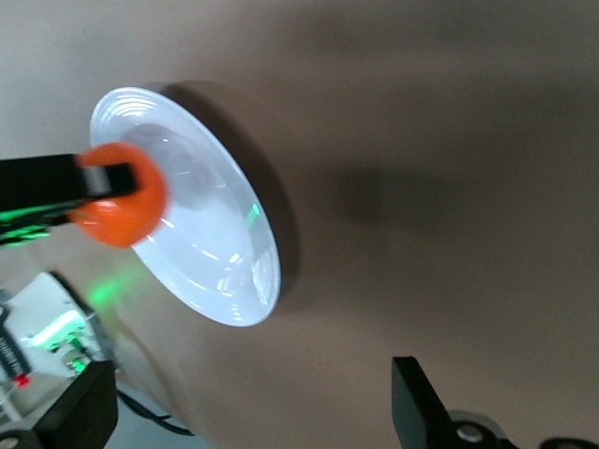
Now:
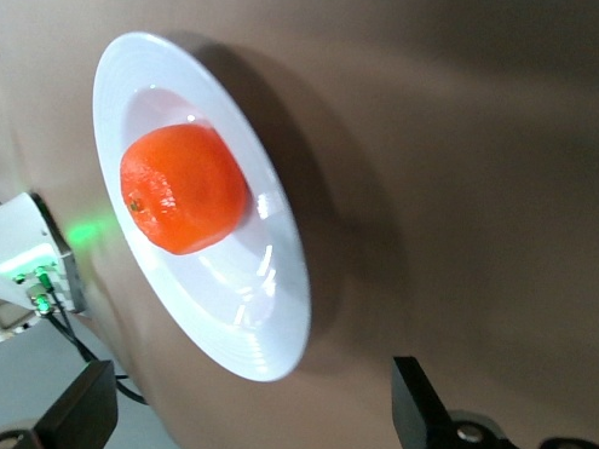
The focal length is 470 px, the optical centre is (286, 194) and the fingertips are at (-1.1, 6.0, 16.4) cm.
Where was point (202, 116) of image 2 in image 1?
[173, 132]
